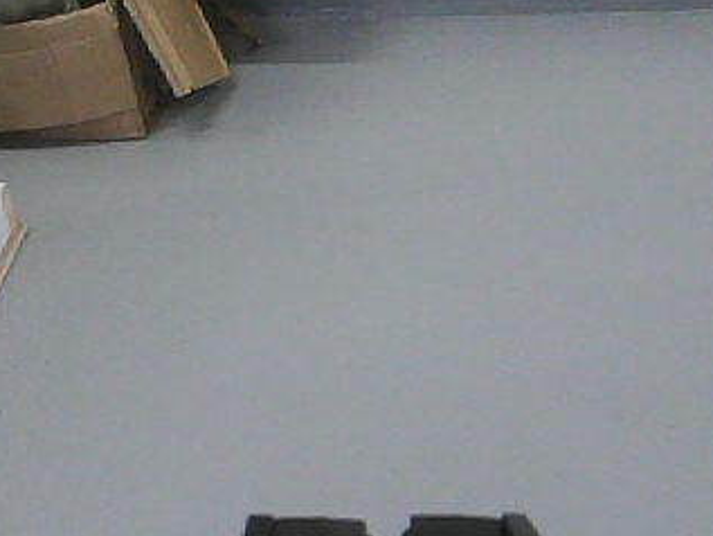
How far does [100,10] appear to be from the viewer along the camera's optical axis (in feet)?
6.447

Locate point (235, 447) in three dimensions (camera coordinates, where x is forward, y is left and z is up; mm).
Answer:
(1419, 155, -229)

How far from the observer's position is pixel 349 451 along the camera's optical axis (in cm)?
140.6

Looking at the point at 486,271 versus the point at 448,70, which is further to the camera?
the point at 448,70

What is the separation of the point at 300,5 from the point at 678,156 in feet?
3.241

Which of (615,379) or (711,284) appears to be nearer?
(615,379)

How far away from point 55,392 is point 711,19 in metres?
1.690

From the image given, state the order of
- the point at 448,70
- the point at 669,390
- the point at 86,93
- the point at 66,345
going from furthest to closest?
the point at 448,70 > the point at 86,93 > the point at 66,345 > the point at 669,390

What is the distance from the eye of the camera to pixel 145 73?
213.2 cm

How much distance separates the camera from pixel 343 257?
1766 millimetres

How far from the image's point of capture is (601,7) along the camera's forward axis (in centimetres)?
252.5

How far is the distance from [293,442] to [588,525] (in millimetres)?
384

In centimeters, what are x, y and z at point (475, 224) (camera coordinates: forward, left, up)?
(183.0, -19.7, 7.3)

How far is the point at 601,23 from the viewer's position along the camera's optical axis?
2.482 m

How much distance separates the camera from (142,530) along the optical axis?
1.313 meters

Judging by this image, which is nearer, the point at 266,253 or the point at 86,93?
the point at 266,253

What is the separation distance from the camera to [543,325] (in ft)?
5.250

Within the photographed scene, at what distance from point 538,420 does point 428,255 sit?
16.14 inches

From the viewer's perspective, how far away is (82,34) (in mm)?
1969

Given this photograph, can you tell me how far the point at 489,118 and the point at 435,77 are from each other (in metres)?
0.208

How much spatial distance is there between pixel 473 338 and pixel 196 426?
0.411 m

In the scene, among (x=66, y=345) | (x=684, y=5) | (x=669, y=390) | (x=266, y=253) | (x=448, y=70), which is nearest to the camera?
(x=669, y=390)

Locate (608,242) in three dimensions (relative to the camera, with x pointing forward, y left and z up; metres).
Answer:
(1.772, -0.404, 0.042)
